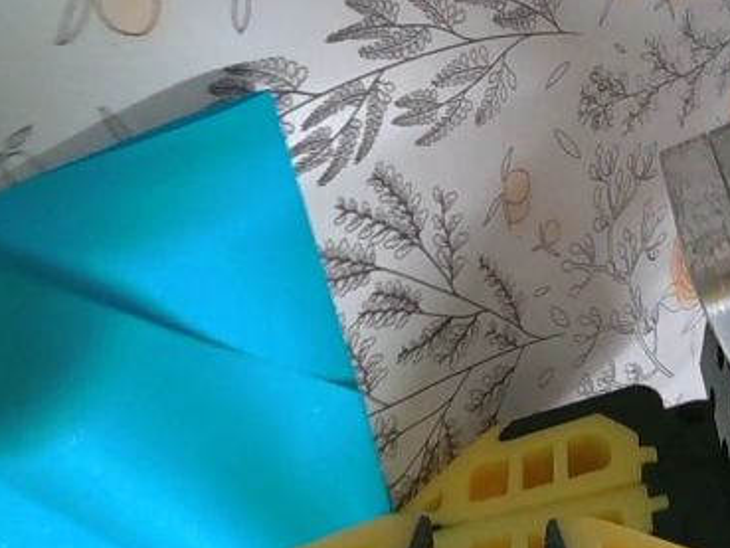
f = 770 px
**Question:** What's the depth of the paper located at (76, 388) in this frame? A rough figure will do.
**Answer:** roughly 12 cm

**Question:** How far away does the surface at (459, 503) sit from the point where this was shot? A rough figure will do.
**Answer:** roughly 17 cm

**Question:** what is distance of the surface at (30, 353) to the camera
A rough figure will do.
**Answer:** roughly 12 cm

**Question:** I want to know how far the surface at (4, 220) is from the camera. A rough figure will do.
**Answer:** roughly 11 cm

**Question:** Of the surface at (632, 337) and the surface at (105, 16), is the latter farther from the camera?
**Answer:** no

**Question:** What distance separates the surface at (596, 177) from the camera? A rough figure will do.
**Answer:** roughly 21 cm

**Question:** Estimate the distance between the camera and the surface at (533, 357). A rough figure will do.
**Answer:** roughly 20 cm

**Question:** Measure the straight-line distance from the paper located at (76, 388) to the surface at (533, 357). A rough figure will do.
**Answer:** roughly 12 cm

